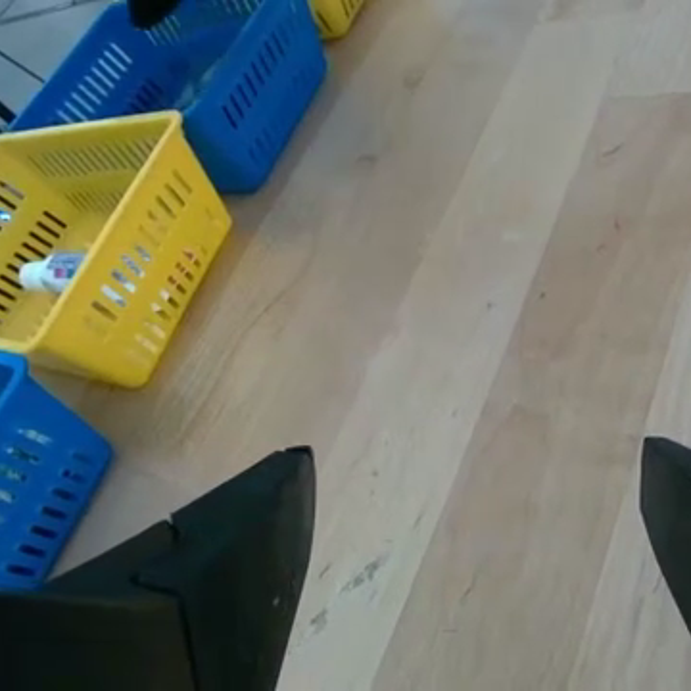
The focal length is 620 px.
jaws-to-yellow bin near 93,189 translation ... 18 centimeters left / 3 centimeters up / 24 centimeters forward
